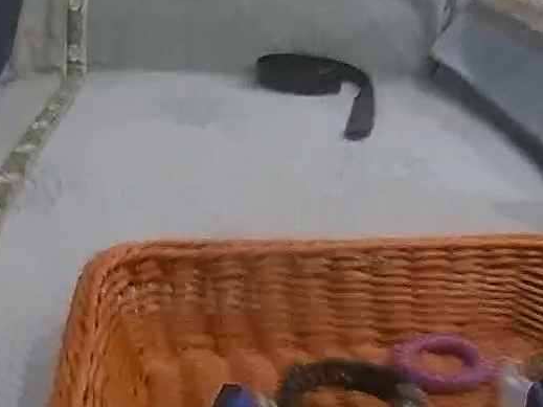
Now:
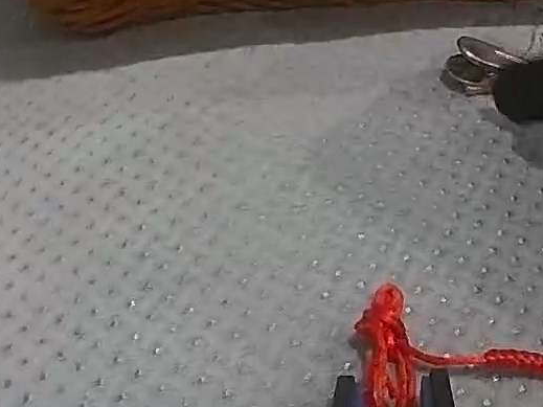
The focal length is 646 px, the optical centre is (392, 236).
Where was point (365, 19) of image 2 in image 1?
out of view
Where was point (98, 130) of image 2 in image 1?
out of view
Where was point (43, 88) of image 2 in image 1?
out of view
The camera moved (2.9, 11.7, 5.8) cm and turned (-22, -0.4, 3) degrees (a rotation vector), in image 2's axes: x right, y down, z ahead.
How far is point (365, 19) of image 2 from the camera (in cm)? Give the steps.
Match in image 1: out of view, so can't triangulate
Depth: about 22.6 cm
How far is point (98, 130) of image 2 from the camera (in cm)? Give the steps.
Match in image 1: out of view, so can't triangulate
Depth: about 17.6 cm
